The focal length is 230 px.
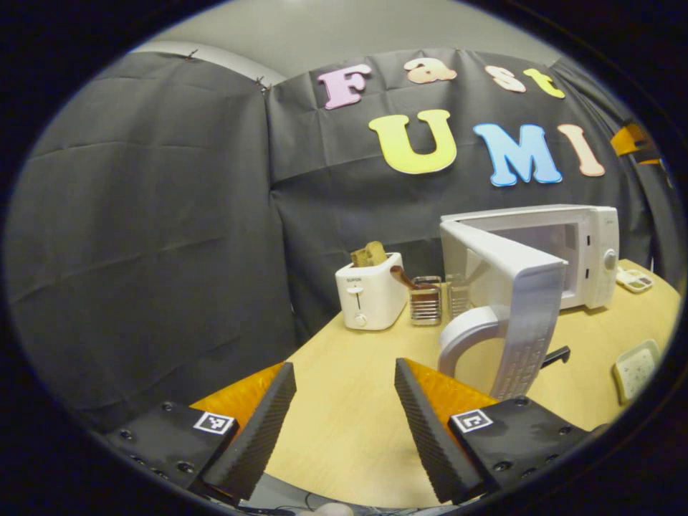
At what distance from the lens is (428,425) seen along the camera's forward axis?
6.5cm

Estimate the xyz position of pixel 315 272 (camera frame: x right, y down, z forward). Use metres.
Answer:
(-0.125, 0.073, 1.001)

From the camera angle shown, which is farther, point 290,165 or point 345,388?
point 290,165

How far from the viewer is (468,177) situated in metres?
0.75

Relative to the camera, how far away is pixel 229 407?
2.99 inches

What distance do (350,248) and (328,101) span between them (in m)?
0.85

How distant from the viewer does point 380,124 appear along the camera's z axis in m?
0.82

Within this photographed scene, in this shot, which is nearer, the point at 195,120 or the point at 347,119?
the point at 195,120

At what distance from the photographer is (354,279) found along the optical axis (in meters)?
0.54

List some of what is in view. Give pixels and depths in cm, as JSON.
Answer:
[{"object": "table", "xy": [350, 423], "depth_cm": 25.6}]

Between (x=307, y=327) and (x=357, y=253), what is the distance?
2.109 ft

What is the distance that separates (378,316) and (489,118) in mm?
1019

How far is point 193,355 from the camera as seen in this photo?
56.5cm

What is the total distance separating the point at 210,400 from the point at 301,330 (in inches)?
40.07

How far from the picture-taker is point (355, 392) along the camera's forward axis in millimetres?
330

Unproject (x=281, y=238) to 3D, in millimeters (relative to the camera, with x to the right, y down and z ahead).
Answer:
(-274, -98, 973)

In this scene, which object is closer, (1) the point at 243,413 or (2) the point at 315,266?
(1) the point at 243,413

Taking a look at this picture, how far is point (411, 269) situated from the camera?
877 millimetres
